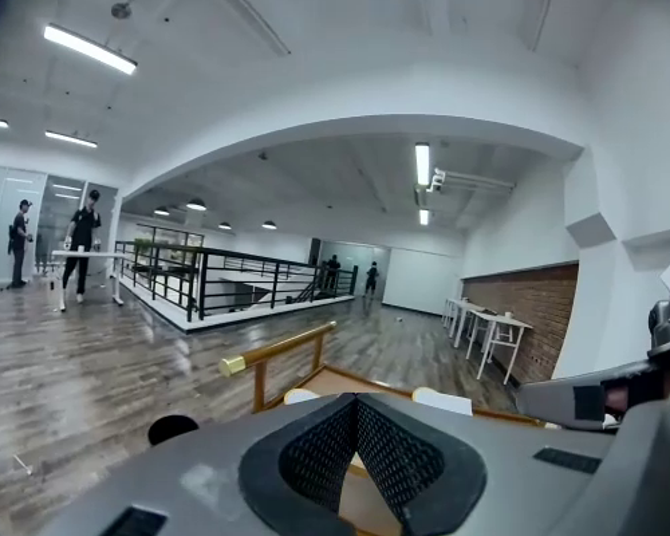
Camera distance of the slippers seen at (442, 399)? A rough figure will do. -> Approximately 0.4 m
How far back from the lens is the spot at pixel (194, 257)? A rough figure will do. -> Approximately 2.2 m
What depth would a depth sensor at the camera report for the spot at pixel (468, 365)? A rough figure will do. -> Approximately 2.2 m
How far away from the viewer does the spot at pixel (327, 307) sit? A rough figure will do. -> Approximately 5.0 m
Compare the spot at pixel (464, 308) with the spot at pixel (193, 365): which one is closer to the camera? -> The spot at pixel (193, 365)
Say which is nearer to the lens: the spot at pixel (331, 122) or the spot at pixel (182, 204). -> The spot at pixel (331, 122)
